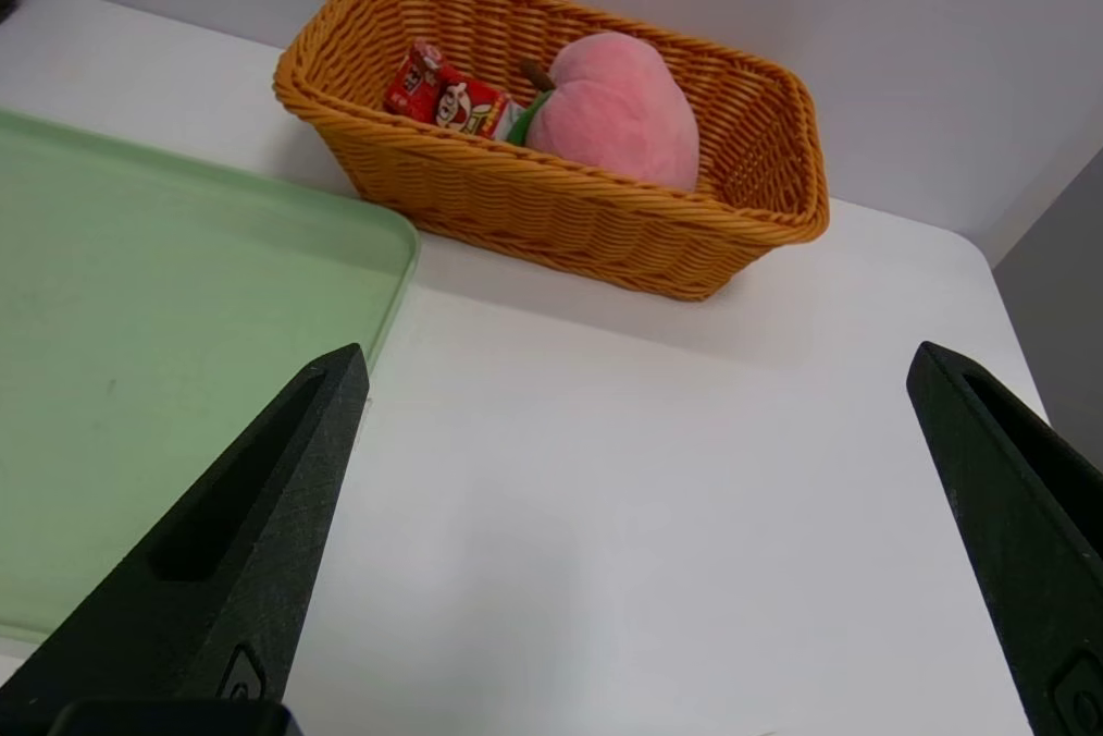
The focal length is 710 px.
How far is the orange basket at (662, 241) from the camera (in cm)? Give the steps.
Physical span ≈ 28.9 cm
Edges: (281, 57), (827, 209)
Span in the image = √((827 - 281)² + (209 - 57)²) = 567 px
Depth = focal length × physical span / span in the image = 710 × 28.9 / 567 = 36.2 cm
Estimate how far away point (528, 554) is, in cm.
30.8
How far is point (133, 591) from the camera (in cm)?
6.8
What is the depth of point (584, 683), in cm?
27.9
